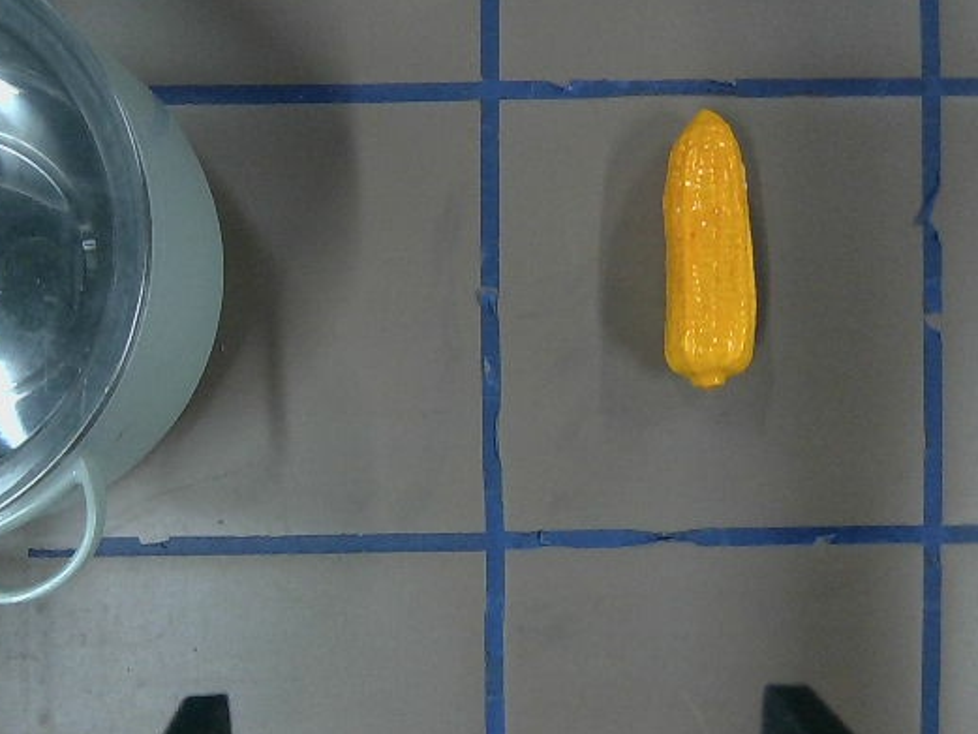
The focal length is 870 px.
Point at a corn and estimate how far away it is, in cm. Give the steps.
Location: (708, 228)
Edge pixels: (710, 111), (710, 387)
Size in the image = 387 - 111 = 276 px
Actual size ≈ 13.9 cm
Distance = focal length * actual size / size in the image = 870 * 13.9 / 276 = 43.8 cm
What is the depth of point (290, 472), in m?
0.463
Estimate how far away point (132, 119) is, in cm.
33.0
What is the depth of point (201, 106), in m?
0.456
